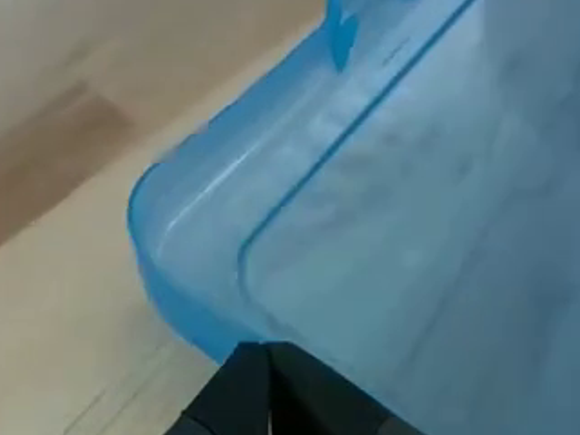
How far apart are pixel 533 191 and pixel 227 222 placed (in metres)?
0.110

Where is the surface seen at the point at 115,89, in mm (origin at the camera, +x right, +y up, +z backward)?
(-60, 44, -198)

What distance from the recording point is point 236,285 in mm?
151

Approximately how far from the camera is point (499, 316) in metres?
0.174

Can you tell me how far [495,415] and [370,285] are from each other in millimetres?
46

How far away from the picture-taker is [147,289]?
0.152 meters

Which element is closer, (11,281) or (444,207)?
(11,281)

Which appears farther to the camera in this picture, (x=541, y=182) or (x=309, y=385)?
(x=541, y=182)

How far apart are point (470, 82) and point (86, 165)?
14.1 cm

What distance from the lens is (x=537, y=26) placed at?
0.260 metres

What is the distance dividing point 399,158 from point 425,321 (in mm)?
56

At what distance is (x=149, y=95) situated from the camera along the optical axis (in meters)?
0.202

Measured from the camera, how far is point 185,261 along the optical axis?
0.150m

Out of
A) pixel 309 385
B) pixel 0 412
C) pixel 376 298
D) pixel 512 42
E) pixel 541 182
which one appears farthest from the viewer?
pixel 512 42

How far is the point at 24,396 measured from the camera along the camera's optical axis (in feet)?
0.415

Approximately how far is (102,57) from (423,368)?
0.489ft

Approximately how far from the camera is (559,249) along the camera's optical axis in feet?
0.650

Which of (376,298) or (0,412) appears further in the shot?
(376,298)

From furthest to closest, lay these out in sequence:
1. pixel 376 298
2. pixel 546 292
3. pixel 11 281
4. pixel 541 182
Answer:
pixel 541 182
pixel 546 292
pixel 376 298
pixel 11 281

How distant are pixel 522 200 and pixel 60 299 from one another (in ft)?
0.494

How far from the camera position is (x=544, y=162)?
0.721ft

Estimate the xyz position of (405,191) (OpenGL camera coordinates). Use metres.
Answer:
(0.035, 0.008, -0.189)

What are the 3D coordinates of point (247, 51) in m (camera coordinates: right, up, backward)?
(-0.017, 0.064, -0.233)
